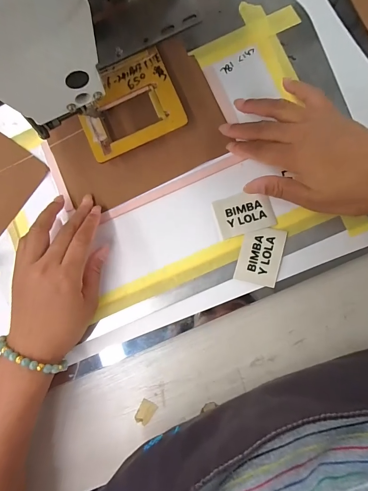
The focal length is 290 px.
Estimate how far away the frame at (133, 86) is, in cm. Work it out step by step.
Opposite edges: (81, 126), (173, 84)
Physical span ≈ 10.7 cm
Apparent span = √((173 − 81)² + (126 − 84)²) = 101 px
Distance = focal length × physical span ÷ apparent span = 290 × 10.7 ÷ 101 = 30.7 cm
